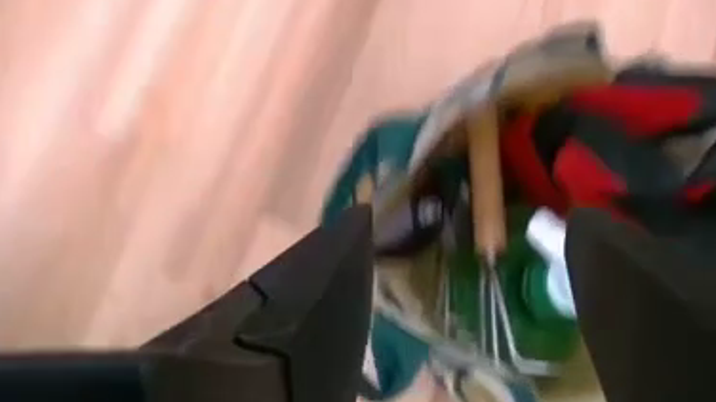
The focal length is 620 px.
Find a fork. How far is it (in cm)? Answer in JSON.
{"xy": [484, 180], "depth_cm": 27.3}
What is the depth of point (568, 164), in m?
0.25
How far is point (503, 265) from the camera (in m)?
0.27
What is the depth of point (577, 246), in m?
0.10
